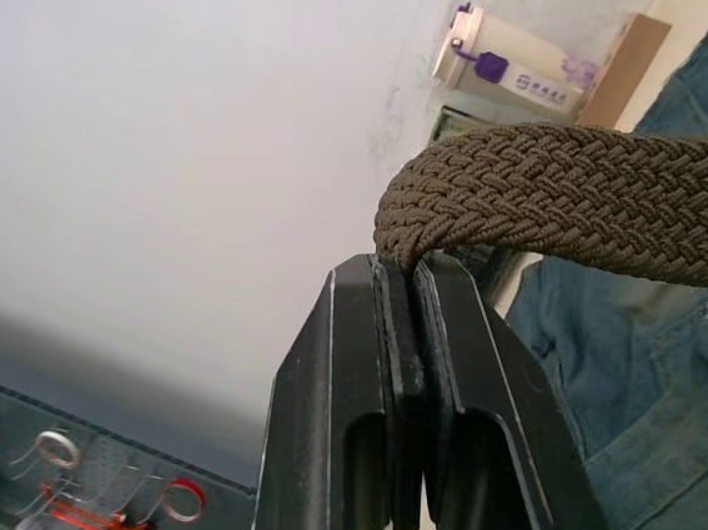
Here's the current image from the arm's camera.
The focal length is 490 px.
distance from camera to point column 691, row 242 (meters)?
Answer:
Looks like 0.086 meters.
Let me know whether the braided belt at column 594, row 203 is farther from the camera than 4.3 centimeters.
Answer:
Yes.
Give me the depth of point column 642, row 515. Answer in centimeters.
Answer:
Roughly 23.4 centimeters.
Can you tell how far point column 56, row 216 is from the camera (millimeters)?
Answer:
It's 835 millimeters away.
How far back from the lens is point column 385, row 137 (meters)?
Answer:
Approximately 0.675 meters.
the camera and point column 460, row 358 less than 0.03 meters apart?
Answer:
No.
